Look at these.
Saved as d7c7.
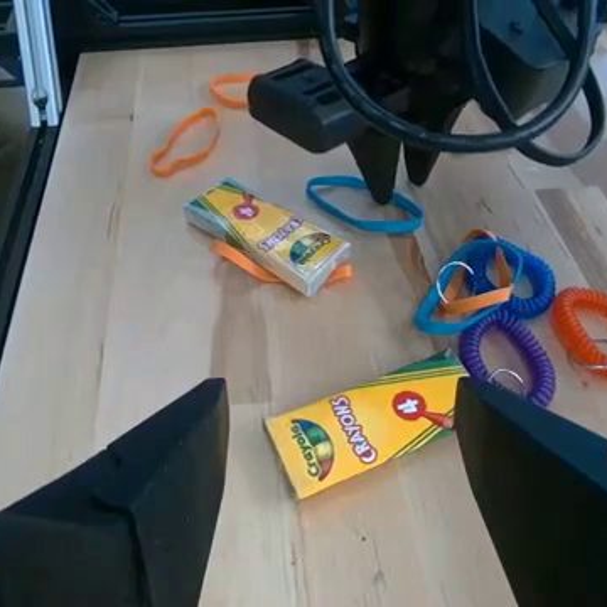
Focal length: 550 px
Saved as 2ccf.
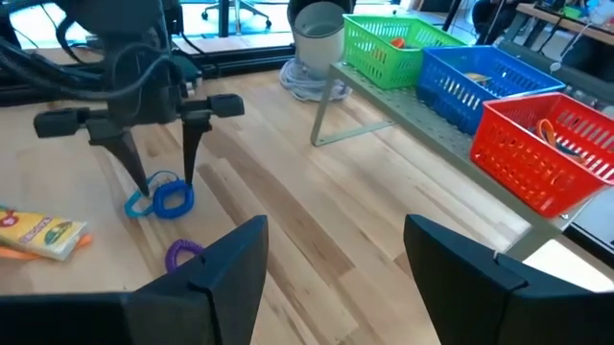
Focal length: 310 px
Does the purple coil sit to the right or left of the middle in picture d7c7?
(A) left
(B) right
B
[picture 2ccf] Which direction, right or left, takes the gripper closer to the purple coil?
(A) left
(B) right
A
